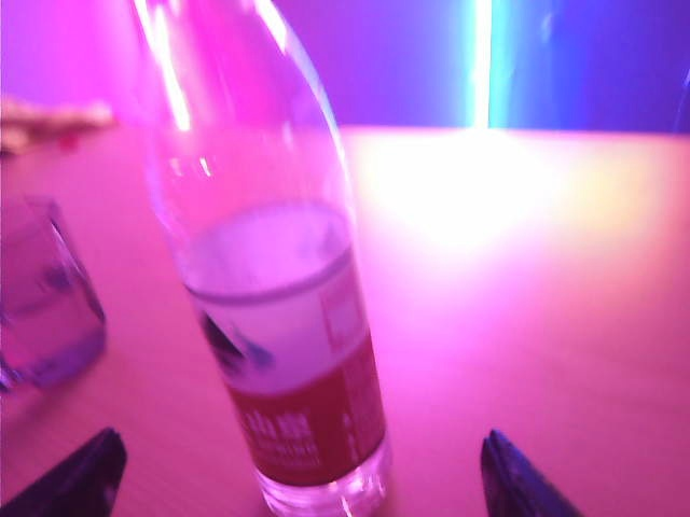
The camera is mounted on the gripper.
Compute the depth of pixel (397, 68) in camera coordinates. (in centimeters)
roughly 181.8cm
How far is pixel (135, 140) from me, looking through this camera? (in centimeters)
roughly 83.1cm
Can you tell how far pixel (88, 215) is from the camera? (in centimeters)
roughly 57.2cm
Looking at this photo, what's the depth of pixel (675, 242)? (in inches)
roughly 14.4in
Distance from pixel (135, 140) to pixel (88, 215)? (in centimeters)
roughly 30.5cm
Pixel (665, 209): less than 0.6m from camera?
yes
